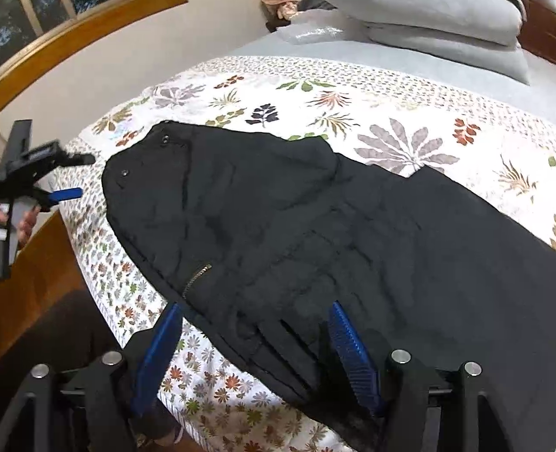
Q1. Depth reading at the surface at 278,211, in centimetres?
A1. 24.9 cm

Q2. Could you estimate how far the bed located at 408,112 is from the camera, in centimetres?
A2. 43.5 cm

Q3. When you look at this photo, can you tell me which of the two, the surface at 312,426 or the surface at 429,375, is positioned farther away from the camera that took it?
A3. the surface at 312,426

